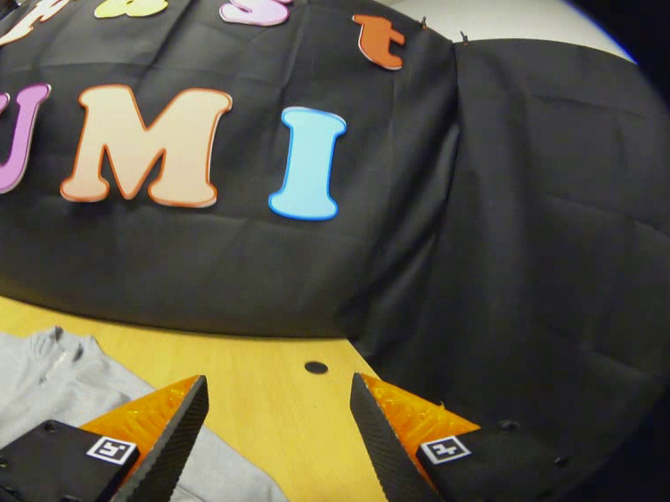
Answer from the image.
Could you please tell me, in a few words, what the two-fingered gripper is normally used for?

Grasping and picking up objects

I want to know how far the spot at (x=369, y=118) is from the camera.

Depth: 0.740 meters.

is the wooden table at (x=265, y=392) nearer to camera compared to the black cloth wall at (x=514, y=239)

Yes.

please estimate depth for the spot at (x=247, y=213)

It's about 0.628 meters away.

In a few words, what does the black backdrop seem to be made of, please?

Cloth or fabric

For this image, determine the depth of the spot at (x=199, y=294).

Around 0.612 meters.

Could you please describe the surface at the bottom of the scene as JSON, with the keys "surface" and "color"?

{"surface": "tabletop", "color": "yellowish wood tone"}

